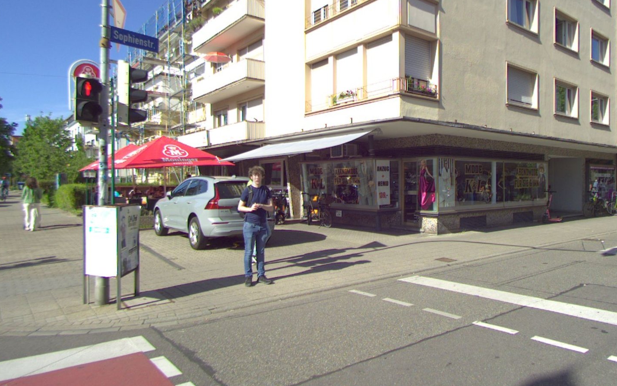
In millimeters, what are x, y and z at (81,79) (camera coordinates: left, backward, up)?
(2833, -5518, 1369)

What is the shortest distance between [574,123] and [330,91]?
1118cm

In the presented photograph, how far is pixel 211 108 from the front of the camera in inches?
1009

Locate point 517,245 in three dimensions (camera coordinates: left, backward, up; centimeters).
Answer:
(-509, -1017, -123)

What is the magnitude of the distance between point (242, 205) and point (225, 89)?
16370mm

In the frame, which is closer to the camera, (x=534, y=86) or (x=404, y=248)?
(x=404, y=248)

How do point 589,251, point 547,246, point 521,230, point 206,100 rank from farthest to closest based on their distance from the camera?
point 206,100, point 521,230, point 547,246, point 589,251

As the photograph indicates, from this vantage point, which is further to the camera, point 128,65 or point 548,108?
point 548,108

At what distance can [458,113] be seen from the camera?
12.7m

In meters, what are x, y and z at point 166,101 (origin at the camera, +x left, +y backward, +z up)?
(9.36, -28.78, 5.80)

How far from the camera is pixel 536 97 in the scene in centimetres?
1571

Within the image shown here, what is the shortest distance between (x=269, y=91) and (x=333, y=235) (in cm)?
731

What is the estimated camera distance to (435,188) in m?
12.2

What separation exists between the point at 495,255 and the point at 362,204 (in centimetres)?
519

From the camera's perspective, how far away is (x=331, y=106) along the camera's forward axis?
13.6 m

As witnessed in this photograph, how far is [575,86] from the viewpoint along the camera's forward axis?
17869 mm

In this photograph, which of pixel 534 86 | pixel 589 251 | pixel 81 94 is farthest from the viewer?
pixel 534 86

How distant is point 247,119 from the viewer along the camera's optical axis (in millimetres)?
19579

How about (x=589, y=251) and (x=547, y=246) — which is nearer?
(x=589, y=251)

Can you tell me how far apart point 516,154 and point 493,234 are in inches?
164

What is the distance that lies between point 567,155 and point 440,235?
10.9 m

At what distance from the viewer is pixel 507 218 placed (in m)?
14.4

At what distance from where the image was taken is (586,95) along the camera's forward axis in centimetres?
1815
